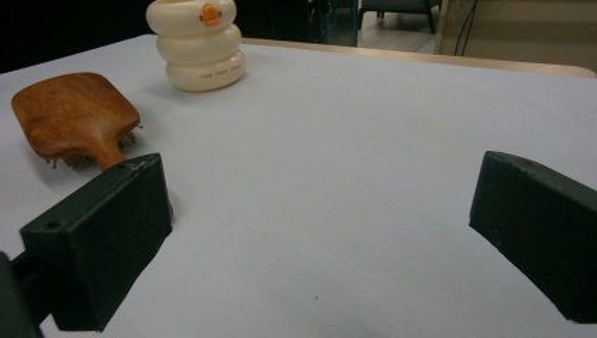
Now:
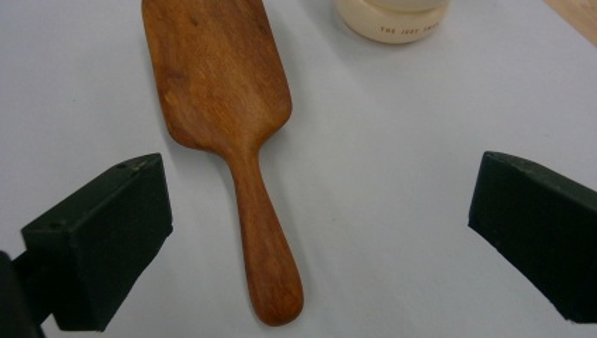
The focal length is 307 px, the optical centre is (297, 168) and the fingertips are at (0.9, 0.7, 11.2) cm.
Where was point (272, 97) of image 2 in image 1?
[120, 110]
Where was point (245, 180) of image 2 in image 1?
[103, 154]
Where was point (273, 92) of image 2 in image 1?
[120, 108]
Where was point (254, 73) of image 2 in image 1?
[103, 102]
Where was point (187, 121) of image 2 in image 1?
[50, 137]
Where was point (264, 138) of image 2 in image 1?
[117, 131]
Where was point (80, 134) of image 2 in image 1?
out of view
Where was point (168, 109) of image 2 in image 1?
[33, 138]
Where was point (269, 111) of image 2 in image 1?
[119, 116]
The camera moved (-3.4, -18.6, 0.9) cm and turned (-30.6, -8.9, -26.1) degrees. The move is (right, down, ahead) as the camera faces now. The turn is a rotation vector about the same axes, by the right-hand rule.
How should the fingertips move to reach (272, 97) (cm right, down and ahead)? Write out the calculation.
Match in image 1: (120, 110)
Lens distortion: small
With the camera's turn undone = (120, 110) rotated by (30.6, 8.9, 26.1) degrees = (224, -177)
Disparity in y = -177 - 97 = -274 px
Pixels from centre = -177 - 168 = -345 px
Depth = (focal length * move down - pixels from centre * move ahead) / disparity = (307 * (-18.6) - (-345) * 0.9) / (-274) = (-5710.2 - (-310.5)) / (-274) = -5399.7 / (-274) = 19.7 cm
Right of the camera = (x - centre x) * depth / focal length = (272 - 297) * 19.7 / 307 = -1.6 cm
Down from the camera = (y - centre y) * depth / focal length = (97 - 168) * 19.7 / 307 = -4.6 cm
From the fingertips = (right, down, depth) - fingertips = (-1.6, -4.6, 19.7) - (0.9, 0.7, 11.2) = (-2.5, -5.3, 8.5) cm
Would the fingertips close on that exact spot? no
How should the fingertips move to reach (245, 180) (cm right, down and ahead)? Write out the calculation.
Match in image 1: (103, 154)
Lens distortion: small
With the camera's turn undone = (103, 154) rotated by (30.6, 8.9, 26.1) degrees = (193, -115)
Disparity in y = -115 - 180 = -295 px
Pixels from centre = -115 - 168 = -283 px
Depth = (focal length * move down - pixels from centre * move ahead) / disparity = (307 * (-18.6) - (-283) * 0.9) / (-295) = (-5710.2 - (-254.7)) / (-295) = -5455.5 / (-295) = 18.5 cm
Right of the camera = (x - centre x) * depth / focal length = (245 - 297) * 18.5 / 307 = -3.1 cm
Down from the camera = (y - centre y) * depth / focal length = (180 - 168) * 18.5 / 307 = 0.7 cm
From the fingertips = (right, down, depth) - fingertips = (-3.1, 0.7, 18.5) - (0.9, 0.7, 11.2) = (-4.0, 0.0, 7.3) cm
Would the fingertips close on that exact spot? no
